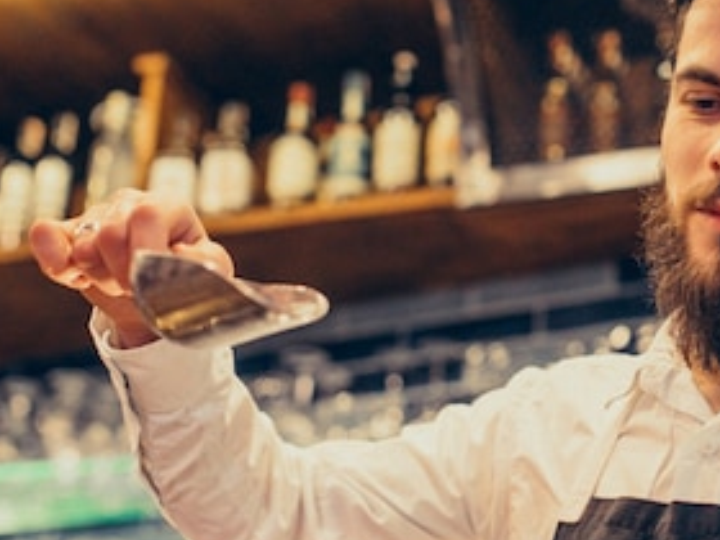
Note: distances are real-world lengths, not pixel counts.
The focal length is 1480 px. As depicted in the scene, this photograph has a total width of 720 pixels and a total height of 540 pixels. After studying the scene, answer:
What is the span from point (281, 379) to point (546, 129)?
821 millimetres

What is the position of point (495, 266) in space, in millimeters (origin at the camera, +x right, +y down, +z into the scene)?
(256, -7, 2789)

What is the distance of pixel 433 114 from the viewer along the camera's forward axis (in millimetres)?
2900

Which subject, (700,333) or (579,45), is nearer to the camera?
(700,333)

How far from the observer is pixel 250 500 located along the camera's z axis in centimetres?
162

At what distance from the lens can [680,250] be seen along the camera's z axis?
1.68 metres

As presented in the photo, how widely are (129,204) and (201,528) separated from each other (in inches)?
18.6

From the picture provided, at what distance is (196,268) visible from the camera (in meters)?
1.17

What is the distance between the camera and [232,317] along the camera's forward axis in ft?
3.92

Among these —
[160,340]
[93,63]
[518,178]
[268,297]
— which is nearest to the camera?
[268,297]

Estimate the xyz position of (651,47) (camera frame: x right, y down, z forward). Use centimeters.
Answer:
(53, -40, 266)

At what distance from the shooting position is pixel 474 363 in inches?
114

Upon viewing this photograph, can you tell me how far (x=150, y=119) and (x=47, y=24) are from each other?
319 mm

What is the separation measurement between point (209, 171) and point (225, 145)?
0.23 feet

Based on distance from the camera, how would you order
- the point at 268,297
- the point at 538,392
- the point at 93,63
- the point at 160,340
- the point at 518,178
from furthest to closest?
the point at 93,63
the point at 518,178
the point at 538,392
the point at 160,340
the point at 268,297

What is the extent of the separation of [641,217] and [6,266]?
3.88 feet

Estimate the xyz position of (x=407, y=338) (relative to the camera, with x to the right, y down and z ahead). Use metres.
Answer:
(0.10, 0.14, 3.01)

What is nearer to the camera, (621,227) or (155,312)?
(155,312)

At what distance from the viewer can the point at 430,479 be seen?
179 cm

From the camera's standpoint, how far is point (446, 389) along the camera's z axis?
2908mm

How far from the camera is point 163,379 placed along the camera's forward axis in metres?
1.49

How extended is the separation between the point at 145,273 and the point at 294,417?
1689mm
